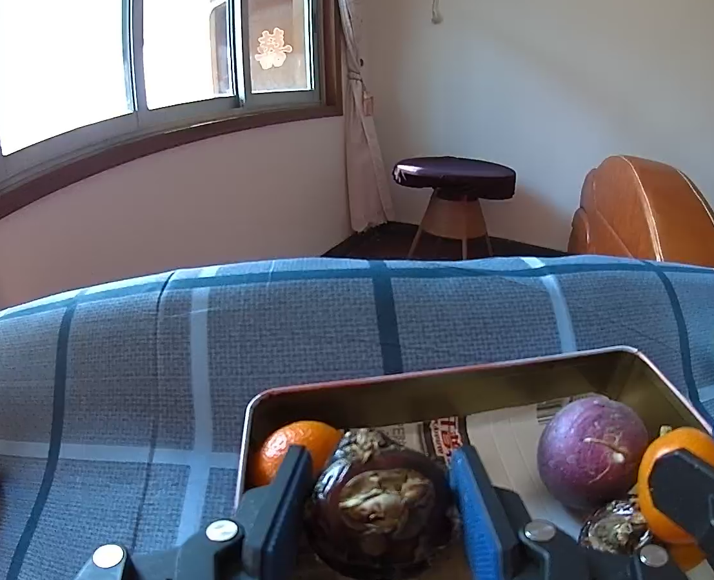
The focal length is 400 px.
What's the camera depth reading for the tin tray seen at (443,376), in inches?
Roughly 6.6 inches.
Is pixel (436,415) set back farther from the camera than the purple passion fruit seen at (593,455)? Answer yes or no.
yes
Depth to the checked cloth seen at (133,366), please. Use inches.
Around 7.8 inches.
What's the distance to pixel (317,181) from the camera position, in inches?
About 78.8 inches from the camera.
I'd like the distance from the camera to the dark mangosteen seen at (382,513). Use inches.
It's roughly 3.3 inches from the lens.
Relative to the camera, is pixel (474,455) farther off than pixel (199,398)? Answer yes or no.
no
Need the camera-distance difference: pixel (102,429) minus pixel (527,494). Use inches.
Around 1.3 inches deeper.
